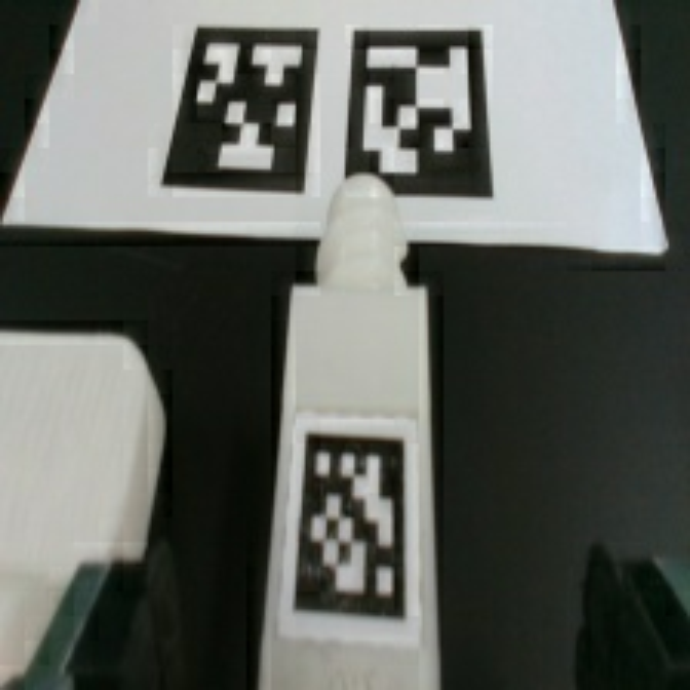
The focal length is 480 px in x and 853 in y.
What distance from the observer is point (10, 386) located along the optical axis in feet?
0.38

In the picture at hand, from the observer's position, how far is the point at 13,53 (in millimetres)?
191

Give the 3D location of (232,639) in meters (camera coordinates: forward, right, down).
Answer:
(0.114, -0.027, 0.039)

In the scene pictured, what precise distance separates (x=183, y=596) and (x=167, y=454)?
23 millimetres

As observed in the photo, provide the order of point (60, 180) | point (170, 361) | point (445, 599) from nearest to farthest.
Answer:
point (445, 599), point (170, 361), point (60, 180)

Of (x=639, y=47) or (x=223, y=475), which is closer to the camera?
(x=223, y=475)

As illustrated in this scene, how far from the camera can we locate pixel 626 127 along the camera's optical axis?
16.4cm

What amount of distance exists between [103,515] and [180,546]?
0.89 inches

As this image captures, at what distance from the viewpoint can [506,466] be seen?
4.93 inches

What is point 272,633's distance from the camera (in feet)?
0.28

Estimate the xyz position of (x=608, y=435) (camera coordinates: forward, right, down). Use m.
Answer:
(0.127, 0.067, 0.014)

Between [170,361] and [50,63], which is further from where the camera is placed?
[50,63]

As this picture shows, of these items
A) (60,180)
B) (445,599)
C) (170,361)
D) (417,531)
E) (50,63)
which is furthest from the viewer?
(50,63)

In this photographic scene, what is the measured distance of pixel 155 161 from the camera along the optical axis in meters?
0.17

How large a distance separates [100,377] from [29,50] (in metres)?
0.12

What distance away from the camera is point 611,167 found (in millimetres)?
158

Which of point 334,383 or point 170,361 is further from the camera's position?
point 170,361

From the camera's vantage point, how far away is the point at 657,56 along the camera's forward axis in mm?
175

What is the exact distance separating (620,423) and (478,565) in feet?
0.15

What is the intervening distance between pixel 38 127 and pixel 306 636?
6.17 inches

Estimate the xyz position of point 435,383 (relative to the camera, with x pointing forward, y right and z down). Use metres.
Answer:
(0.134, 0.024, 0.007)

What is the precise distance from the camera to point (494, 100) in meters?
0.17

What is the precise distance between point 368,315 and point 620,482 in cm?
7.0
